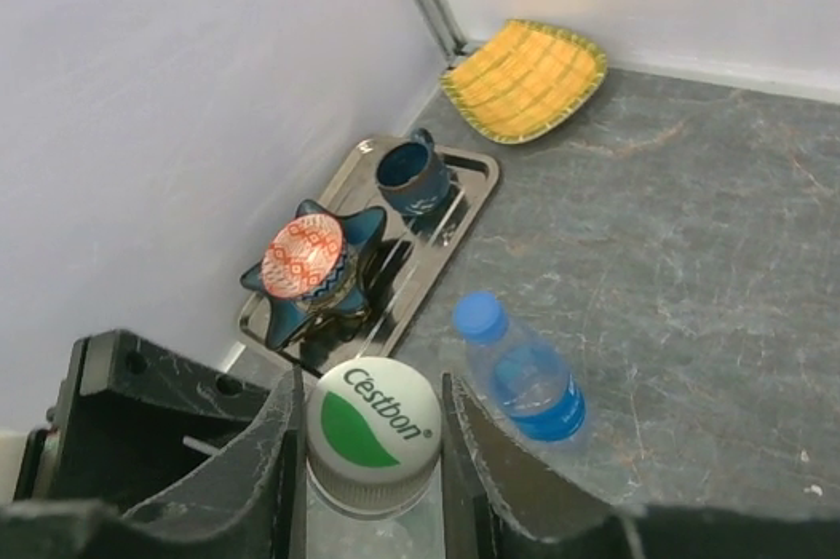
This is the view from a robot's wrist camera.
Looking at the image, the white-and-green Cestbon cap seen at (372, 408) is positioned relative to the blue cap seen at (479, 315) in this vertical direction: down.
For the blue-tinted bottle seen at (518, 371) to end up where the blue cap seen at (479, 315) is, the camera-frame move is 0.032 m to the left, 0.040 m up and 0.034 m back.
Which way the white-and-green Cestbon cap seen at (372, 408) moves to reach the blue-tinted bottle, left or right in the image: right.
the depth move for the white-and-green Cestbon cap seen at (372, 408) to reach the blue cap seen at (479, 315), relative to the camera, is farther
